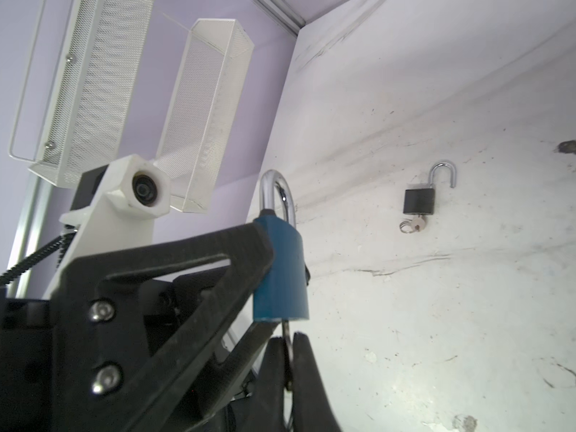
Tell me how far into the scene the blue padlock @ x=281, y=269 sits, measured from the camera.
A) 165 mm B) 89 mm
B) 89 mm
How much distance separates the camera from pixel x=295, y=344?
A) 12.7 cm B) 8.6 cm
B) 8.6 cm
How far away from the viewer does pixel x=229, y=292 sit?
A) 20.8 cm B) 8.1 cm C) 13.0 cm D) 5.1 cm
B) 8.1 cm
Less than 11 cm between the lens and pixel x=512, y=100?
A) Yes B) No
B) No
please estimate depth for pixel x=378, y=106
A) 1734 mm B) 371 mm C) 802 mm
B) 371 mm
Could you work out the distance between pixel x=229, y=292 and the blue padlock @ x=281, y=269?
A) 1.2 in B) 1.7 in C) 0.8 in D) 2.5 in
C) 0.8 in
